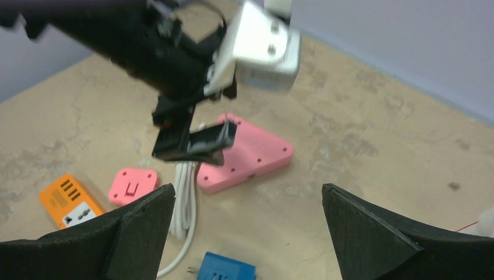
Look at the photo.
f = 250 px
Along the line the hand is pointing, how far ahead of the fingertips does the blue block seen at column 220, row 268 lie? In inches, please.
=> 0.3
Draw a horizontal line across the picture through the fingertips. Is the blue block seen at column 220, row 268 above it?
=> Nope.
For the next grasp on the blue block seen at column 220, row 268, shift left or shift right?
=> left
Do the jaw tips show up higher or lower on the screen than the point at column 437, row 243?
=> Higher.
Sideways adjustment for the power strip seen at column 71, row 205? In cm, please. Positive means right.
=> -24.5
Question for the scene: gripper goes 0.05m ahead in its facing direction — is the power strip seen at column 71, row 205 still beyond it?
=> Yep.
